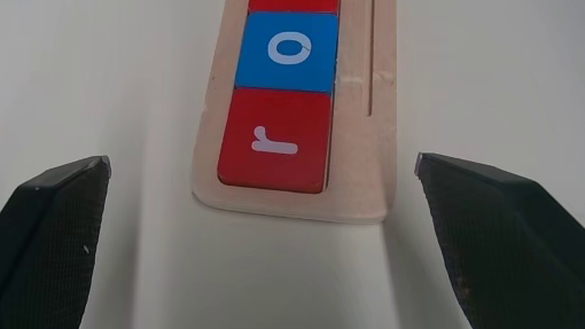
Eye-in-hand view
**Question:** Assuming the pale wooden tray at x=357, y=195 stays put, should the blue block at x=288, y=48 be carried down or up in the picture to reach it?
**Answer:** down

**Question:** Check this for me: is the blue block at x=288, y=48 wider than 4 centimetres?
**Answer:** No

